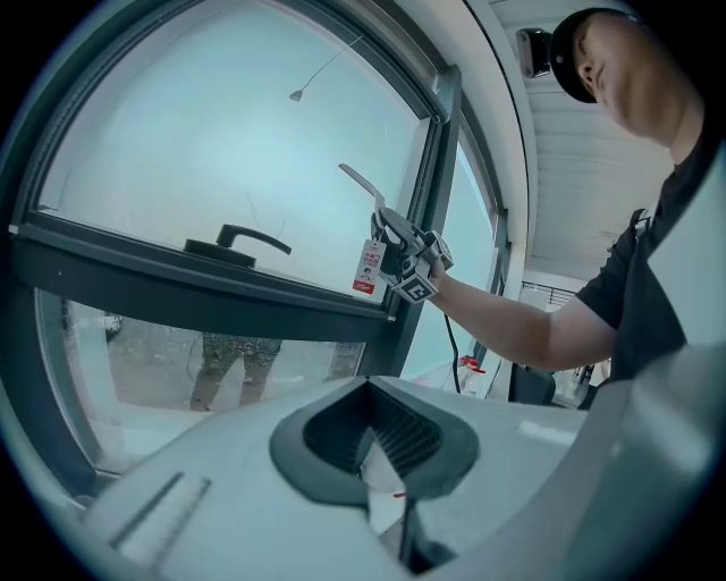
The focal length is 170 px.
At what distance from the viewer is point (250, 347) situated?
32.0cm

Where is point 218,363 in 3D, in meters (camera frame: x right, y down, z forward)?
(-0.311, 0.154, 0.279)

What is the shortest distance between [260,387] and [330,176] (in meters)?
0.532

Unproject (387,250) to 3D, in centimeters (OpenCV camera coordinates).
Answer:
(4.3, -8.1, 32.9)

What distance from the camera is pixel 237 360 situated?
12.05 inches

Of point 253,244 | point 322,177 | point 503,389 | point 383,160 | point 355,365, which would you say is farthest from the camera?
point 503,389

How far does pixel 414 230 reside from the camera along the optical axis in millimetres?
316

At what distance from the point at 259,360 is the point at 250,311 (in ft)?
0.550

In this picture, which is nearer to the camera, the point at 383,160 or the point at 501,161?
the point at 383,160

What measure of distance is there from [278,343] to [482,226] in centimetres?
164.2

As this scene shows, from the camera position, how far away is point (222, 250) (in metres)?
0.223

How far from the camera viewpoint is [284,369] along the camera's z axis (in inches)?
15.28

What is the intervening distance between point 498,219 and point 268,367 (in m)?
2.633

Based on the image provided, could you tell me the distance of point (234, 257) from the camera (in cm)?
23.6

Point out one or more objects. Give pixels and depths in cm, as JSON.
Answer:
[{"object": "squeegee", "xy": [362, 182], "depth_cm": 38.0}]

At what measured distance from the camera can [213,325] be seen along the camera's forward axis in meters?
0.208

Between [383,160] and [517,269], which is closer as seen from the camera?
[383,160]

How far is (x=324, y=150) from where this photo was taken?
1.035ft
